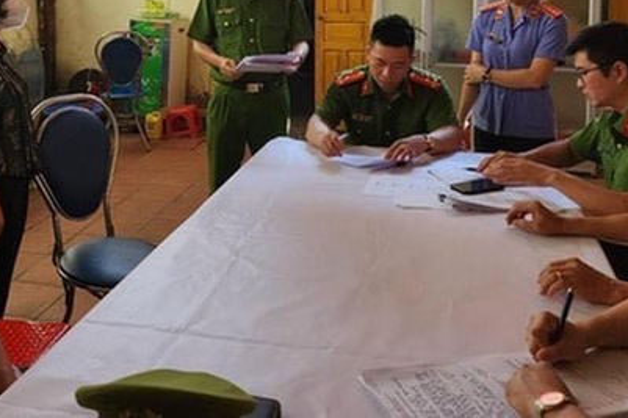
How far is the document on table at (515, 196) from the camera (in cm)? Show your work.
Edge pixels: (441, 197), (571, 200)
Physical span ≈ 35.3 cm
Apparent span = √((571 - 441)² + (200 - 197)²) = 130 px
Focal length ≈ 820 px
Distance = focal length · physical span / apparent span = 820 · 35.3 / 130 = 222.7 cm
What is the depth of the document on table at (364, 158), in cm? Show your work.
Edge pixels: (333, 155), (406, 166)
Physical span ≈ 24.2 cm
Apparent span = √((406 - 333)² + (166 - 155)²) = 74 px
Distance = focal length · physical span / apparent span = 820 · 24.2 / 74 = 268.2 cm
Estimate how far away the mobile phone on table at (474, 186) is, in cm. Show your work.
Edge pixels: (452, 190), (501, 184)
Physical span ≈ 14.1 cm
Apparent span = √((501 - 452)² + (190 - 184)²) = 49 px
Distance = focal length · physical span / apparent span = 820 · 14.1 / 49 = 236.0 cm
